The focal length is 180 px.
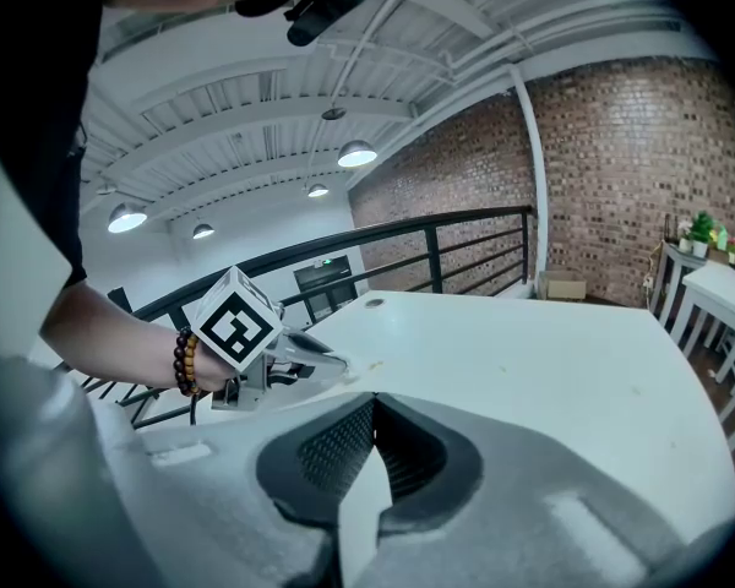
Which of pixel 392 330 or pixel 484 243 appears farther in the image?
pixel 484 243

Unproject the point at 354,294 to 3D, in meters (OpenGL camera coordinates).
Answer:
(-0.473, -0.023, -6.776)

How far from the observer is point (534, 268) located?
1703 mm

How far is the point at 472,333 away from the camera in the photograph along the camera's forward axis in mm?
305

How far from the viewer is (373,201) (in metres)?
4.505

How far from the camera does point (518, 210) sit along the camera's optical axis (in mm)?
1410

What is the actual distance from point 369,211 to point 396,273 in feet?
6.186

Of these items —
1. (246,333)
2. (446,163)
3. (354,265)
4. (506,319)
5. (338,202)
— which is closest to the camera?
(246,333)

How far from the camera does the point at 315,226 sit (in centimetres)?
538.9

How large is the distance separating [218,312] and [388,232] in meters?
0.893

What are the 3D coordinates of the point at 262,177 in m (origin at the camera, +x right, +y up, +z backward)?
(-2.216, 2.476, -3.310)

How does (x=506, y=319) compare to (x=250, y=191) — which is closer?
(x=506, y=319)

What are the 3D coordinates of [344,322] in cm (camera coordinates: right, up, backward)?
(-5.9, -7.5, -47.6)

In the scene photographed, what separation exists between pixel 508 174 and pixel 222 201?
6231mm

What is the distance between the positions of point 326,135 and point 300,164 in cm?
86.6

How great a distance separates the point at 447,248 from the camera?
1164 mm

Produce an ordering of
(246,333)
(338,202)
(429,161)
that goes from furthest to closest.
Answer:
(338,202) → (429,161) → (246,333)

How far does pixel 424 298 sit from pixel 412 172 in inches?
132.89

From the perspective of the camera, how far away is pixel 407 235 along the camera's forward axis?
12.520ft

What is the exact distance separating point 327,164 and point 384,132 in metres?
1.469

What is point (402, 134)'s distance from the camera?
2.563 m

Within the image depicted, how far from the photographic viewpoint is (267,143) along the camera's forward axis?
260.7 centimetres

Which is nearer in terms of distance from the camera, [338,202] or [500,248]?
[500,248]
